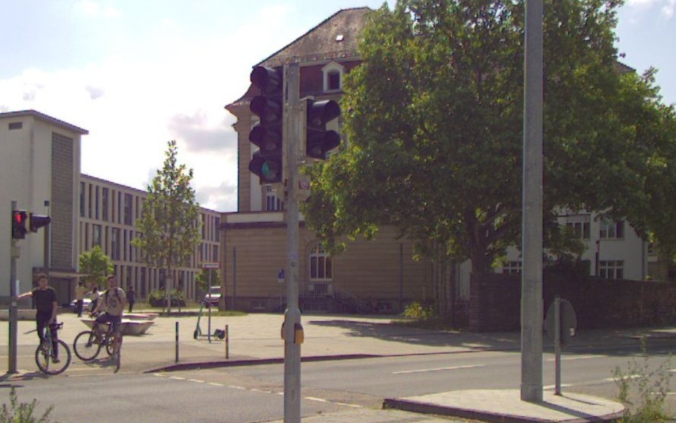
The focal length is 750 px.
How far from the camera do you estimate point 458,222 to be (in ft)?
114

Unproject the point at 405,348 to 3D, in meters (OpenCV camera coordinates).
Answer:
(1.80, 3.62, 20.75)

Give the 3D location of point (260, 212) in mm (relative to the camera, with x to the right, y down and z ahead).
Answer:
(-5547, 12, 52709)

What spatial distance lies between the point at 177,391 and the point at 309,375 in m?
3.28

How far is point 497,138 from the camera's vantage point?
98.7 feet

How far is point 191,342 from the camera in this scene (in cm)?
1969

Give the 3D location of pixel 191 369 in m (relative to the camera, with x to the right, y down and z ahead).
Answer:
(-2.81, 2.92, 14.00)

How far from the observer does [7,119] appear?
48220mm

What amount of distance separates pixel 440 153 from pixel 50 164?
30.1 meters

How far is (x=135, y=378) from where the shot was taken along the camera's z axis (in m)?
12.3

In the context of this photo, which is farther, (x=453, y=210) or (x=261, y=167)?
(x=453, y=210)

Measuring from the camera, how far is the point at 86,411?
8441 millimetres

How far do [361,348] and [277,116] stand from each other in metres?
13.7

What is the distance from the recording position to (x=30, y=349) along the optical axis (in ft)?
54.1

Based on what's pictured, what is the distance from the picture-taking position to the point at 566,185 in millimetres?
29596

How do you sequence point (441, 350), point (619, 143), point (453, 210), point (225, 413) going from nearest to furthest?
1. point (225, 413)
2. point (441, 350)
3. point (619, 143)
4. point (453, 210)

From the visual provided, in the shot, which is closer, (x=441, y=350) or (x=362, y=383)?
(x=362, y=383)

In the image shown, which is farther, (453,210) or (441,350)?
(453,210)

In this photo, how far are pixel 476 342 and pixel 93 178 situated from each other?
2335 inches

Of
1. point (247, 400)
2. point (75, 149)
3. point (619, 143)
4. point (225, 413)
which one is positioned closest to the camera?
point (225, 413)

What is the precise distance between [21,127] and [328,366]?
39632 mm

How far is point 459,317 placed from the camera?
33.4 metres

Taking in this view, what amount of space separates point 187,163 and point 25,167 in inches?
541
